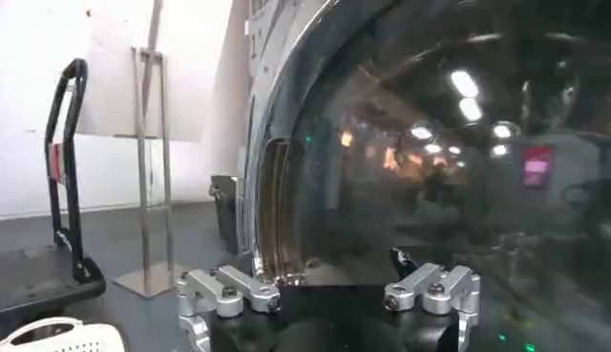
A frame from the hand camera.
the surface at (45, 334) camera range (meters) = 0.68
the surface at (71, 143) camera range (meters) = 0.93
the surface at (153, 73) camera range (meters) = 1.38
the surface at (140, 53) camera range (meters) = 1.31
